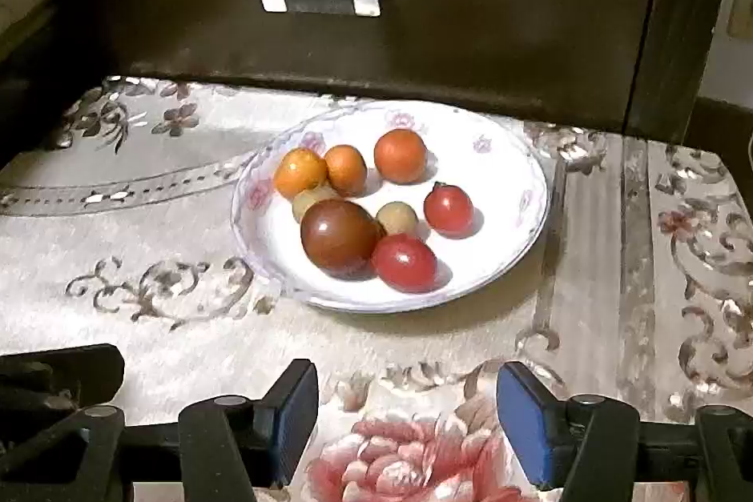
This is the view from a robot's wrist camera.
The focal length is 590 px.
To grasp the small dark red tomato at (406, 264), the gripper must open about 3 cm.
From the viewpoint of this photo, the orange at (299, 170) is 35 cm away.
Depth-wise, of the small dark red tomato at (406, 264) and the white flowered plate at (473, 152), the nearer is the small dark red tomato.
